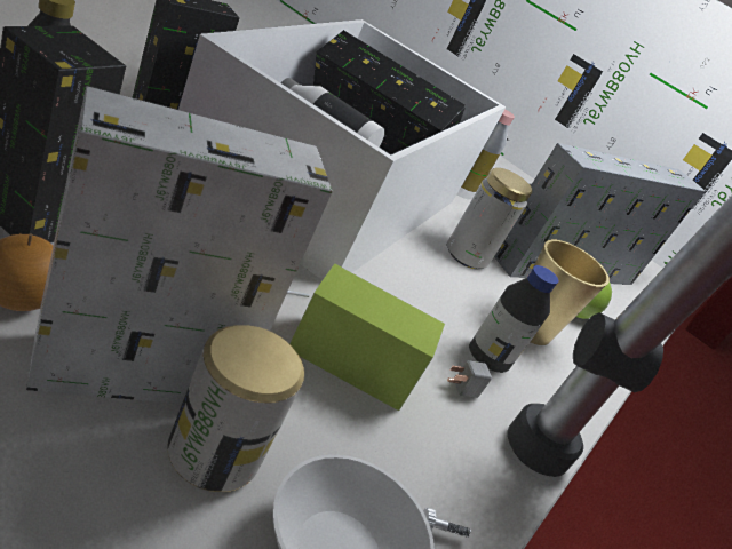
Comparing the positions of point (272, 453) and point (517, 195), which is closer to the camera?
point (272, 453)

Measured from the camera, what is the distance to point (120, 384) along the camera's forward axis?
555 millimetres

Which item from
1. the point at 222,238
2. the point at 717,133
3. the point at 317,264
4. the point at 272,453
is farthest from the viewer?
the point at 717,133

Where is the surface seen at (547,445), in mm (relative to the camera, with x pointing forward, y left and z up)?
(680, -174, -164)

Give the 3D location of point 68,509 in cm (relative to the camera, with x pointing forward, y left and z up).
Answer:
(47.7, 20.0, -15.8)

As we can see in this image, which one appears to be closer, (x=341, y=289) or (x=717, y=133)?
(x=341, y=289)

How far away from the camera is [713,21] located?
111.7 cm

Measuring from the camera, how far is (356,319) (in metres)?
0.652

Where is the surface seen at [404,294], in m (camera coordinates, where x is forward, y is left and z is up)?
(0.852, -0.046, -0.024)

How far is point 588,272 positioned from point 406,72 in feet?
1.179

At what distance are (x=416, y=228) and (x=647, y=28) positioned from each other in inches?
21.62

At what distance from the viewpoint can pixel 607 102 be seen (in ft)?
4.062

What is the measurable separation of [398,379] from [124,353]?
25.5cm

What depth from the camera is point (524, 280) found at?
2.521ft

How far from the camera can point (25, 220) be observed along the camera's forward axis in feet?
2.093

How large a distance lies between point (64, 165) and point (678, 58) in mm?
975

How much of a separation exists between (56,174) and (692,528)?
86.44 inches

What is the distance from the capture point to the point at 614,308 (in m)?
1.055

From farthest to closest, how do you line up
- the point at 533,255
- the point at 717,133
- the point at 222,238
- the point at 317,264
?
1. the point at 717,133
2. the point at 533,255
3. the point at 317,264
4. the point at 222,238

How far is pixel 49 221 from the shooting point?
0.652 m

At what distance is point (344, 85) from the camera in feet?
3.187

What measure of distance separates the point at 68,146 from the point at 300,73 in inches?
17.86
